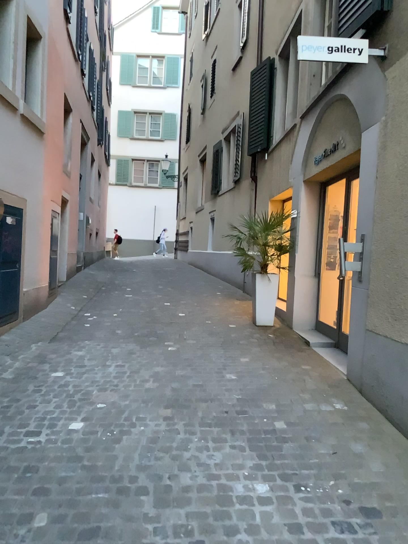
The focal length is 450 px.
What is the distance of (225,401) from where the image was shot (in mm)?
3357

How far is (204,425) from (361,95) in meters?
3.19

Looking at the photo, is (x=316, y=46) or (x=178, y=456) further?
(x=316, y=46)

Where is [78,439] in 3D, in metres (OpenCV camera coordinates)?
(-0.74, 1.03, 2.69)

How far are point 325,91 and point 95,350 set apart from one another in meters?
3.50

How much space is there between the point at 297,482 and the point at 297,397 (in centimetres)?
117

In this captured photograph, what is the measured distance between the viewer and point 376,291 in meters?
3.56

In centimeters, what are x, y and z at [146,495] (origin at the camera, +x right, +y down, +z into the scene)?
(-27, 111, 219)

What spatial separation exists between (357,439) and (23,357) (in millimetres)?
2971

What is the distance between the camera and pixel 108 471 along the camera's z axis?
237 centimetres

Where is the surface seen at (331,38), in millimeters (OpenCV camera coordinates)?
(1040, -1847, 3670)

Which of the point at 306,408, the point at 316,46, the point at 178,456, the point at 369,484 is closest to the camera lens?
the point at 369,484

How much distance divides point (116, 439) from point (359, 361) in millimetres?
2080

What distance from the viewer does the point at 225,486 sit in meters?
2.28

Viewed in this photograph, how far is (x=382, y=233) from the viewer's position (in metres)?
3.52

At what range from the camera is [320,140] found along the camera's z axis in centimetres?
493

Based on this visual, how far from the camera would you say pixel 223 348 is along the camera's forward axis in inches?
186

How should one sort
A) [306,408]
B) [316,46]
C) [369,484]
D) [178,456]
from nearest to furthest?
[369,484], [178,456], [306,408], [316,46]

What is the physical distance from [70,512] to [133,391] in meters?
1.45

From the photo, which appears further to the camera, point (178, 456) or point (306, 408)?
point (306, 408)

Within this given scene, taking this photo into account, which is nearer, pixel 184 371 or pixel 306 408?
pixel 306 408

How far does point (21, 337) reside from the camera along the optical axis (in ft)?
15.7

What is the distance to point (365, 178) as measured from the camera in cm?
375
